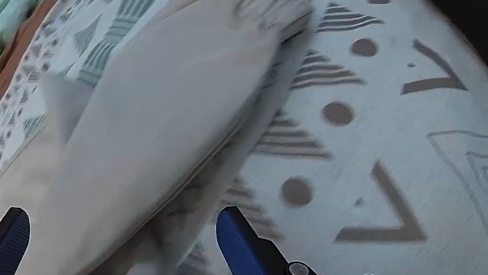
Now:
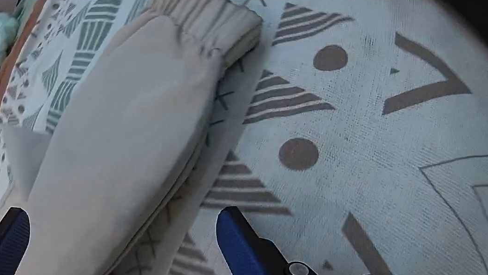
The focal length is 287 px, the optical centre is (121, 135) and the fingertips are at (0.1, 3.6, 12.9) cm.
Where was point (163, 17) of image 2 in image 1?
out of view
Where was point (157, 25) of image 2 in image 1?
[215, 0]
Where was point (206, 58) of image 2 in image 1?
[267, 31]
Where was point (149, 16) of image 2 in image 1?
out of view
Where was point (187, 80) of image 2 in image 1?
[247, 47]
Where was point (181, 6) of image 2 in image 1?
out of view
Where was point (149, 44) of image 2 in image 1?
[205, 16]
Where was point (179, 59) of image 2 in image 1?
[237, 30]
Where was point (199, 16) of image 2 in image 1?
out of view
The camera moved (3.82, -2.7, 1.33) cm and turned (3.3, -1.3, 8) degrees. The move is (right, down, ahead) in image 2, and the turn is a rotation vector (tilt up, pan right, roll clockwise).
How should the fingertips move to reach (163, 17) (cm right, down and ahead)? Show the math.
Match in image 1: out of view, so can't triangulate
Estimated depth ≈ 17.2 cm
Right of the camera ≈ 2.7 cm
Down from the camera ≈ -7.6 cm
Offset = (right, down, depth) - fingertips = (2.7, -7.6, 17.2) - (0.1, 3.6, 12.9) = (2.6, -11.2, 4.3) cm
Would closing now pinch that exact spot? no
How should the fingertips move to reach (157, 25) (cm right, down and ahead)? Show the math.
Match in image 1: (215, 0)
Lens distortion: too large to triangulate
Estimated depth ≈ 17.1 cm
Right of the camera ≈ 2.3 cm
Down from the camera ≈ -6.9 cm
Offset = (right, down, depth) - fingertips = (2.3, -6.9, 17.1) - (0.1, 3.6, 12.9) = (2.2, -10.5, 4.2) cm
Would closing now pinch that exact spot? no
